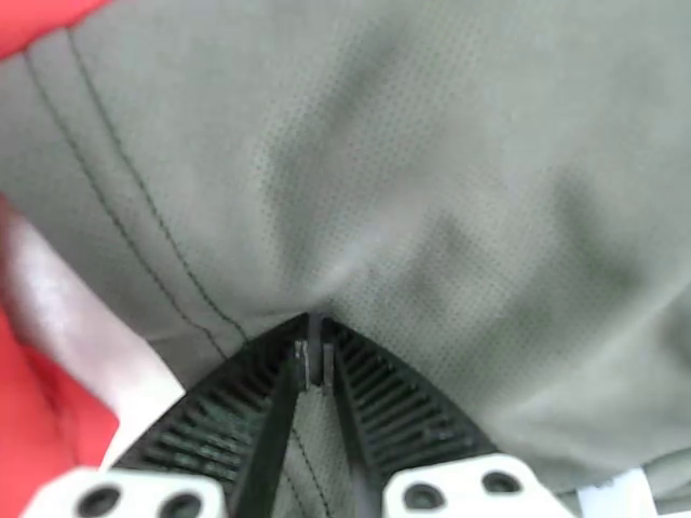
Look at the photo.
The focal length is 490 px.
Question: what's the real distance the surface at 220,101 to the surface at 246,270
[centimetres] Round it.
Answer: 4 cm

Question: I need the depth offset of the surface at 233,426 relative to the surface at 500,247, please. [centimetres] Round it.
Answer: -3 cm

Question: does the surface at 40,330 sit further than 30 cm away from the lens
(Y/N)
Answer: N

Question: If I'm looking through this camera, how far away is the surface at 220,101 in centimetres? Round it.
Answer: 13 cm

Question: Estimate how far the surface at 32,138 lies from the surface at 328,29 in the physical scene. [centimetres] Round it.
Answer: 8 cm

